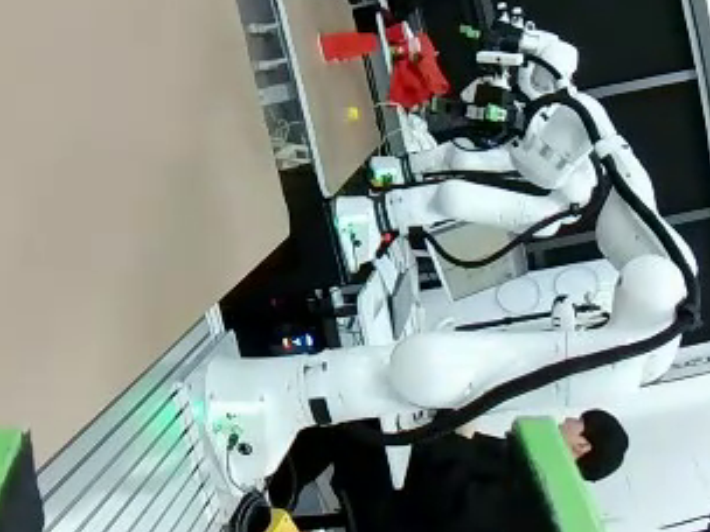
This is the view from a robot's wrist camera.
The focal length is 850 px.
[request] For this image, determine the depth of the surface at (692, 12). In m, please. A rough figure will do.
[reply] That's 4.32 m.
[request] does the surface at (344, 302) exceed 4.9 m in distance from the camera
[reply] no
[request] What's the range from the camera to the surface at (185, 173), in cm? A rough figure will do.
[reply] Its depth is about 98 cm.
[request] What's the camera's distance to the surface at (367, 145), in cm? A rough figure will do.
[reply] It's 292 cm away.
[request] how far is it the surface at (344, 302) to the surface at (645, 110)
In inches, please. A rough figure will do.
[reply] Straight line: 115 in.
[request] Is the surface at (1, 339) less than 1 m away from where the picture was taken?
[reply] yes
